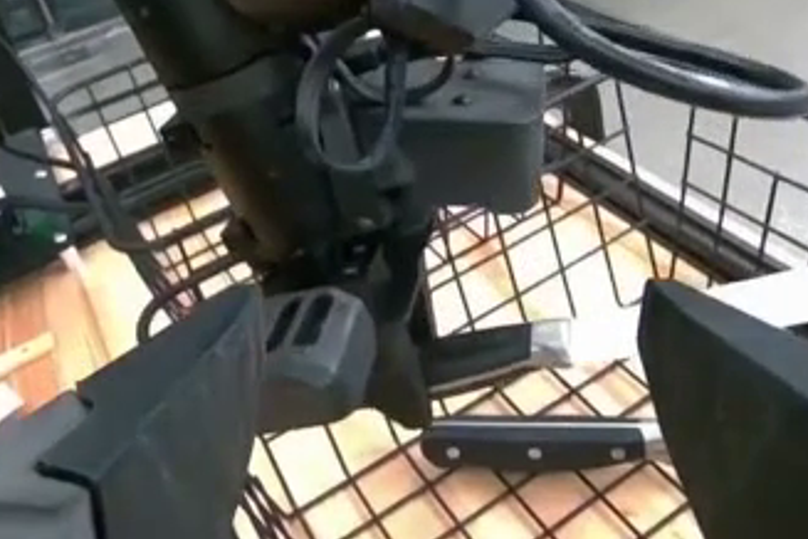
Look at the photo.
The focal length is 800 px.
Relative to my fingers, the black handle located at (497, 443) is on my right.
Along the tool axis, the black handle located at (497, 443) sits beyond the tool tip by 19.6cm.
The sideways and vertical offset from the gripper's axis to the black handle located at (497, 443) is 3.8cm to the right and 18.3cm down.
